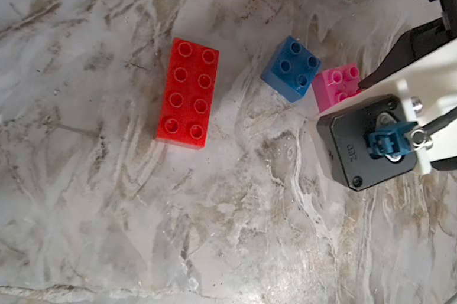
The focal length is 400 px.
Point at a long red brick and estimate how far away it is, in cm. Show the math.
Position in the image: (187, 92)
Opposite edges: (180, 144), (198, 43)
Apparent size = sqrt((198 - 180)**2 + (144 - 43)**2) = 103 px
Actual size ~ 6.5 cm
Distance = focal length * actual size / apparent size = 400 * 6.5 / 103 = 25.2 cm
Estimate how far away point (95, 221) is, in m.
0.254
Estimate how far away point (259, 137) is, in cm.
29.9
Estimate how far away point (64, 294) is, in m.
0.245
